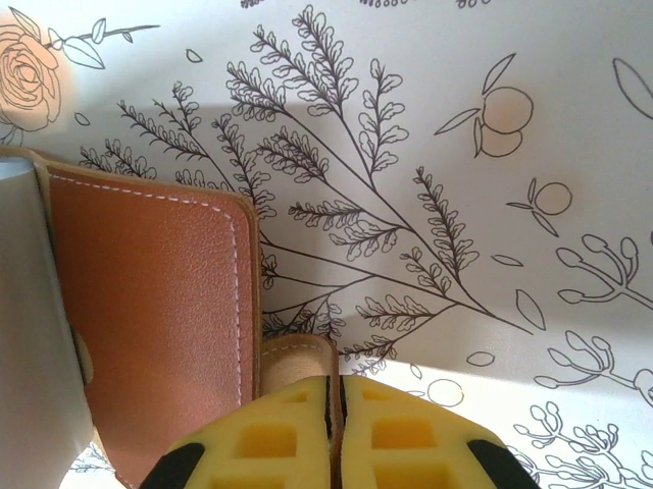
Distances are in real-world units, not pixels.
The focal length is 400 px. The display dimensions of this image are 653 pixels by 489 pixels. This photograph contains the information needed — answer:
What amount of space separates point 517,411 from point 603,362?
0.076 feet

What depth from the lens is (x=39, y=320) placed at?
104 mm

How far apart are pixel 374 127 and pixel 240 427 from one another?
64mm

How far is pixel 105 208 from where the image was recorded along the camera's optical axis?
95 mm

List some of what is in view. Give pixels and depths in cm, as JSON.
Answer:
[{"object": "card holder", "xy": [153, 306], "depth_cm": 9.9}]

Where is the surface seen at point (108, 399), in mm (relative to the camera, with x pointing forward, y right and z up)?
(117, -65, -46)

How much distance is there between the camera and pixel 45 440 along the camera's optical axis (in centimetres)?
11.1

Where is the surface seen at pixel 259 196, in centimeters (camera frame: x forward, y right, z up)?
(9.7, -1.7, 1.2)

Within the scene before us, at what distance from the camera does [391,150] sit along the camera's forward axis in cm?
8.6

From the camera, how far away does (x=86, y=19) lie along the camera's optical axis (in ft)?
0.307

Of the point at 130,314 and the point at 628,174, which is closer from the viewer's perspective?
the point at 628,174

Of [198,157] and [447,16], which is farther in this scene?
[198,157]

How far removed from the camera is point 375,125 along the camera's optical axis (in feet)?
0.279

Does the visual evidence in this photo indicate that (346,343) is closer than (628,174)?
No

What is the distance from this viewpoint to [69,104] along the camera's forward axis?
0.337ft

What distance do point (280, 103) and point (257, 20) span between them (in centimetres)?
1.7

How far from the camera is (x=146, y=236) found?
0.093 meters

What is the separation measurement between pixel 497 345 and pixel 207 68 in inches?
3.69
